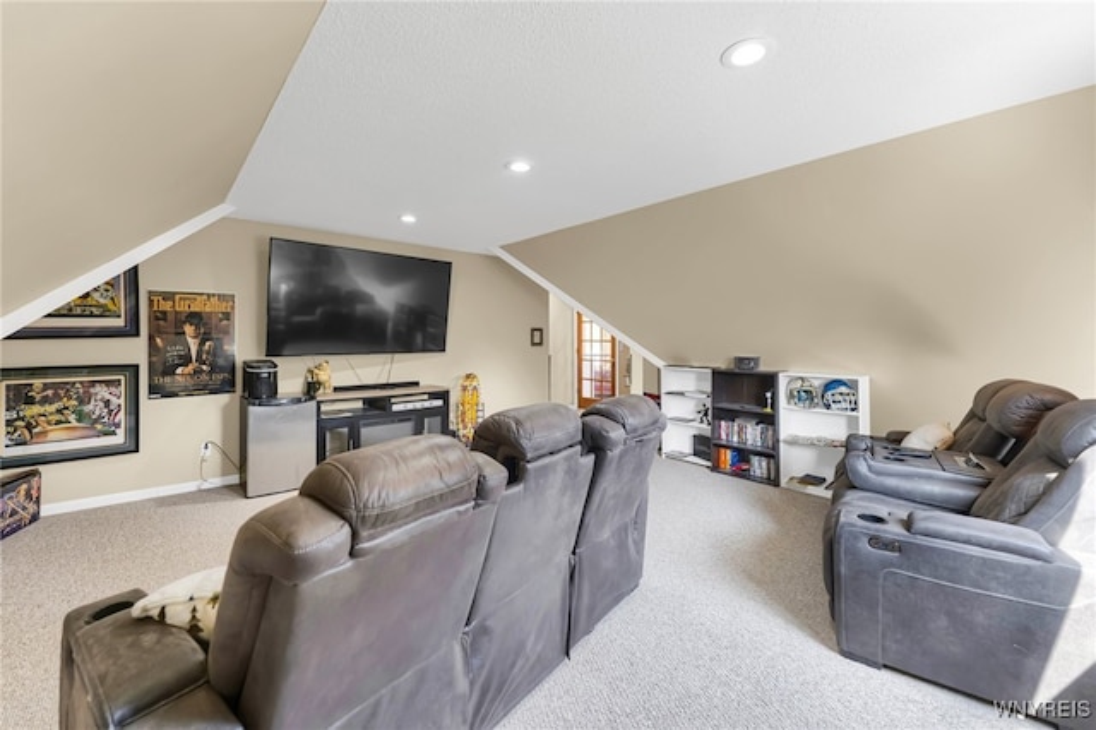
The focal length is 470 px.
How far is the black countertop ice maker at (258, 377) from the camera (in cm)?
402.3
